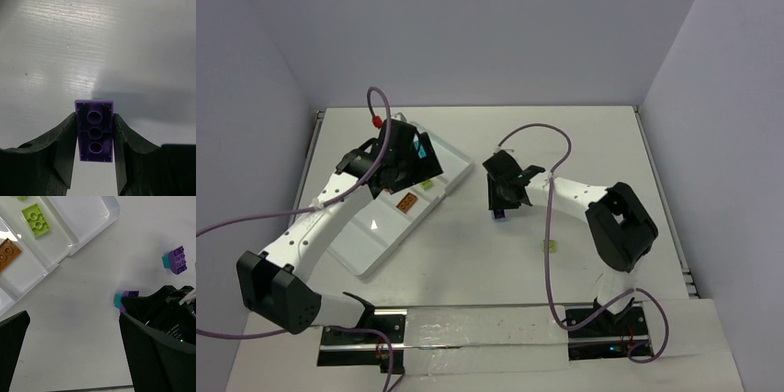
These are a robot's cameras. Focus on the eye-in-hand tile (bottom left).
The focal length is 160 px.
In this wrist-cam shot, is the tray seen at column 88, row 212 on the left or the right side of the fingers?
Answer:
right
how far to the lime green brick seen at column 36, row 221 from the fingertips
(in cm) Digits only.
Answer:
20.5
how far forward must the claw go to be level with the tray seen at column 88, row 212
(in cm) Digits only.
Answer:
25.3
